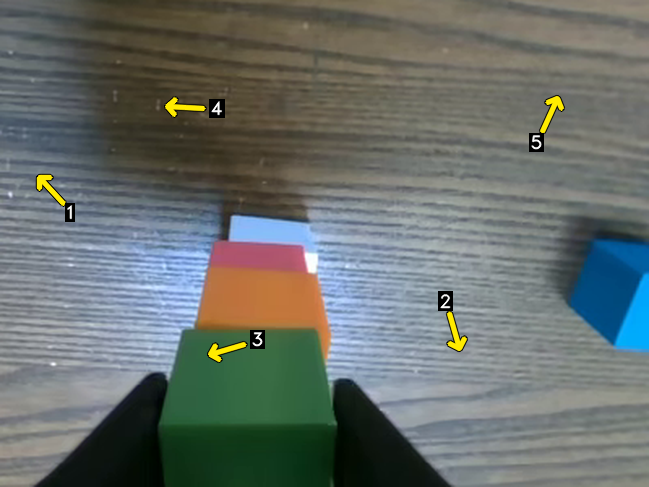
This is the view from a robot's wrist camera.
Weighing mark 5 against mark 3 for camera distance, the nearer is mark 3.
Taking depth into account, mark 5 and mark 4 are 11.8 cm apart.
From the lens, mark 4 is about 15.6 cm away.
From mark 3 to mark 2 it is 12.9 cm.
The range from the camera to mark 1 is 15.8 cm.
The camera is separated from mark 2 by 20.1 cm.
